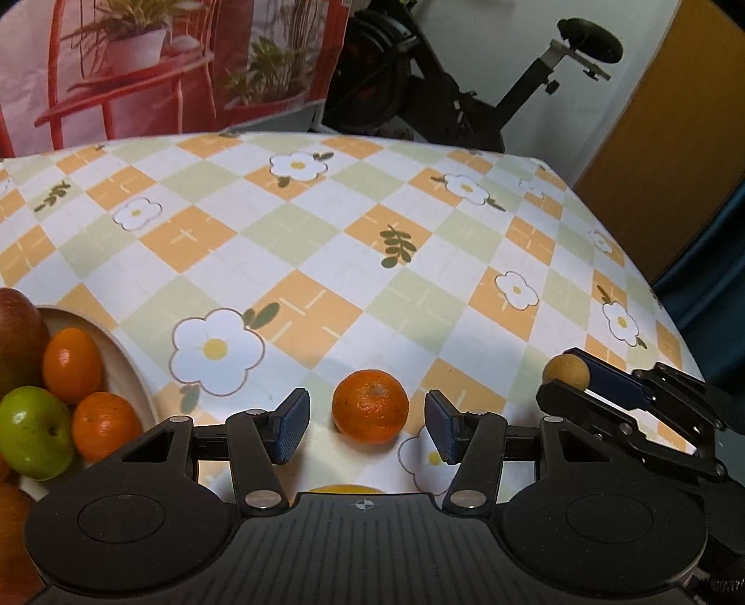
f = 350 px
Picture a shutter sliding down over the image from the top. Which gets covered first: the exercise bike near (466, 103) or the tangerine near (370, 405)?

the exercise bike

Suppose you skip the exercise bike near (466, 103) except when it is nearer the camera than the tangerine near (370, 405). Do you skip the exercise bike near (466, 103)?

yes

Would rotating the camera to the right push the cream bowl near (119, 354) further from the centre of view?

yes

